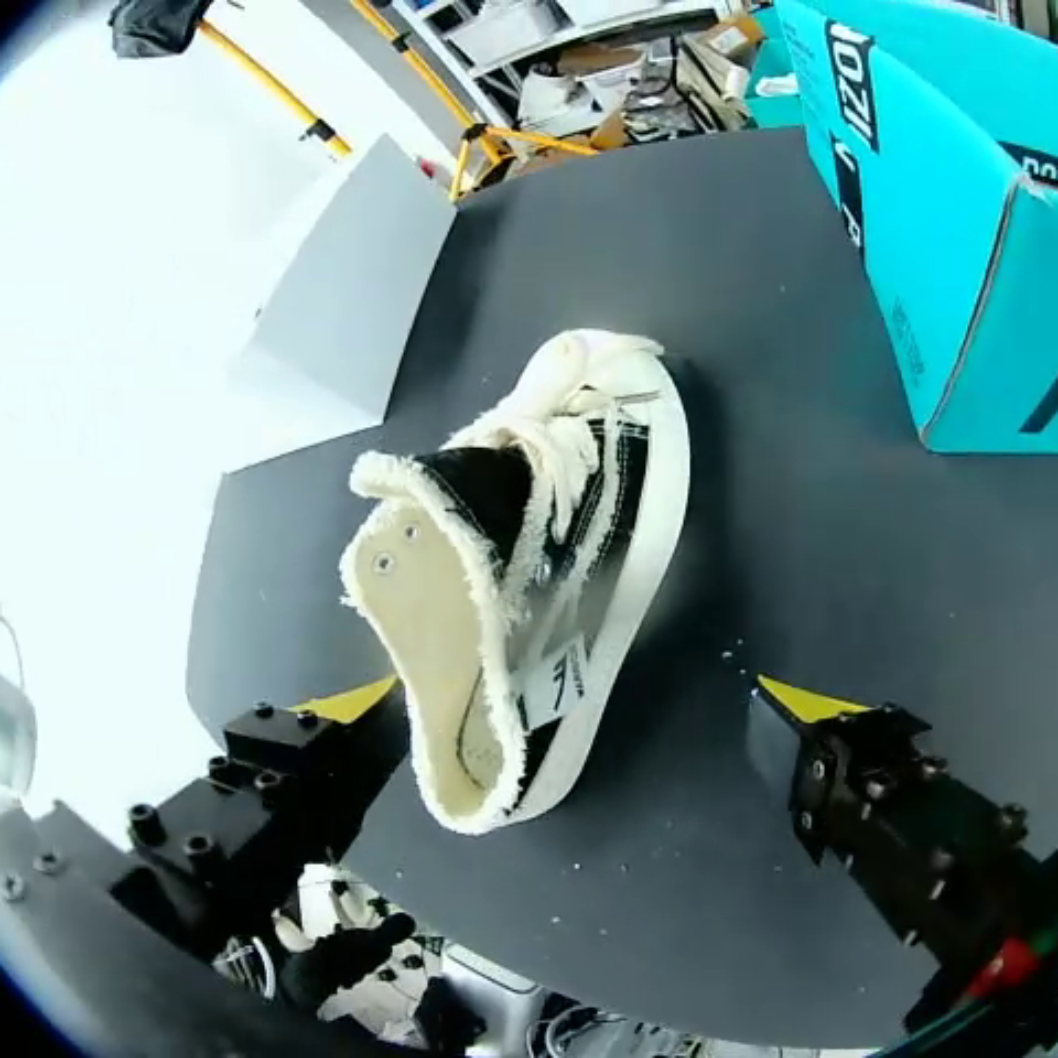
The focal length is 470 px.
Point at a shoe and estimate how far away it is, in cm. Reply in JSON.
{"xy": [503, 571], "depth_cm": 13.9}
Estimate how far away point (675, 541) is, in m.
0.22
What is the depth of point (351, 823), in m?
0.07
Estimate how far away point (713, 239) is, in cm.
27.2
